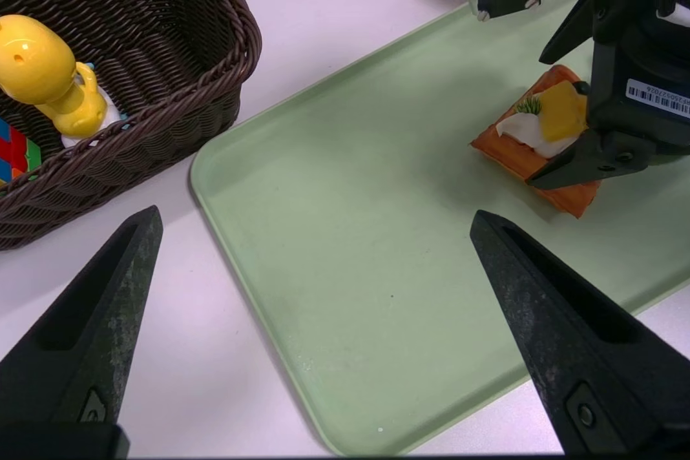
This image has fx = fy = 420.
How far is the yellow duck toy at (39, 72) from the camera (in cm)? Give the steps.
Actual span ≈ 4.9 cm
Edge pixels: (17, 100), (65, 42)
Span in pixels = √((65 − 17)² + (100 − 42)²) = 75 px
Depth = focal length × actual span ÷ span in pixels = 420 × 4.9 ÷ 75 = 27.4 cm
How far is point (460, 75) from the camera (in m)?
0.348
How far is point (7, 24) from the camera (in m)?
0.250
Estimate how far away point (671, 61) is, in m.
0.192
